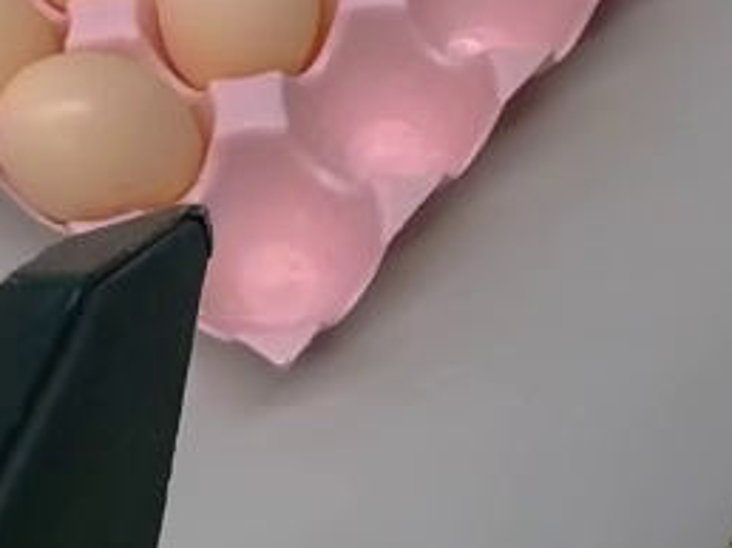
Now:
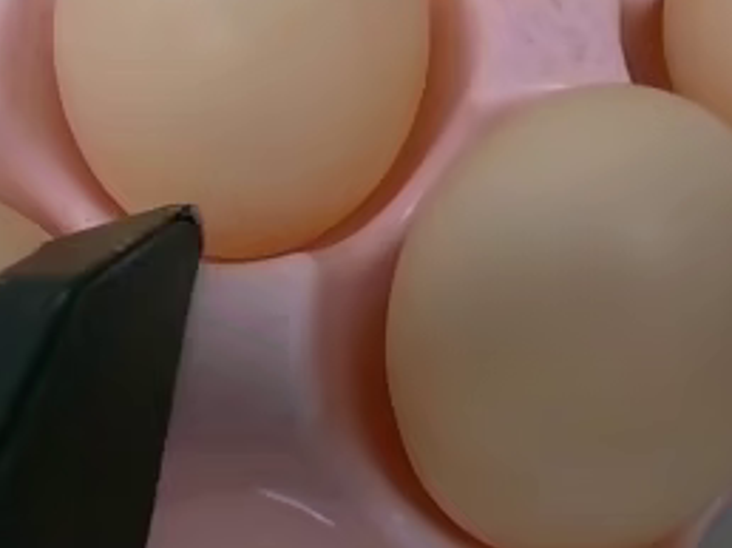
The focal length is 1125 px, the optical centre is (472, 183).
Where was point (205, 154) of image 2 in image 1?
[231, 38]
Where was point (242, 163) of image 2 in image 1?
[246, 41]
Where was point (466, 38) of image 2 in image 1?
out of view
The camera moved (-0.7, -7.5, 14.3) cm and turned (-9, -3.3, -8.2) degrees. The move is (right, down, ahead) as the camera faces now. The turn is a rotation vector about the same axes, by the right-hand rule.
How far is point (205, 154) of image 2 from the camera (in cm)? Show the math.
Same point in image 1: (231, 38)
Lens distortion: small
Without the rotation = (231, 38) rotated by (9, 3.3, 8.2) degrees = (327, -174)
Parallax in y = -174 - 154 = -328 px
Pixels from centre = -174 - 183 = -357 px
Depth = (focal length · move down - pixels from centre · move ahead) / parallax = (1125 · (-7.5) - (-357) · 14.3) / (-328) = (-8437.5 - (-5105.1)) / (-328) = -3332.4 / (-328) = 10.2 cm
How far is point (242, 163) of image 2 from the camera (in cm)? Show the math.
Same point in image 1: (246, 41)
Lens distortion: small
Without the rotation = (246, 41) rotated by (9, 3.3, 8.2) degrees = (342, -168)
Parallax in y = -168 - 163 = -331 px
Pixels from centre = -168 - 183 = -351 px
Depth = (focal length · move down - pixels from centre · move ahead) / parallax = (1125 · (-7.5) - (-351) · 14.3) / (-331) = (-8437.5 - (-5019.3)) / (-331) = -3418.2 / (-331) = 10.3 cm
